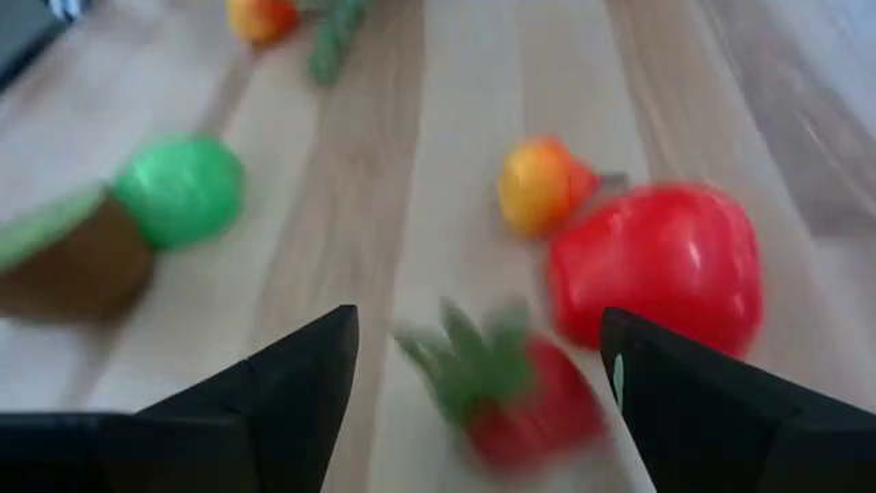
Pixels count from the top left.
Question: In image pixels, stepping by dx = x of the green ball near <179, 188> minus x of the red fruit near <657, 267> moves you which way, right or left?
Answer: left

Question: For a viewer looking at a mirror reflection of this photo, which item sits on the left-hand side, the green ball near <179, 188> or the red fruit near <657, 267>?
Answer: the red fruit

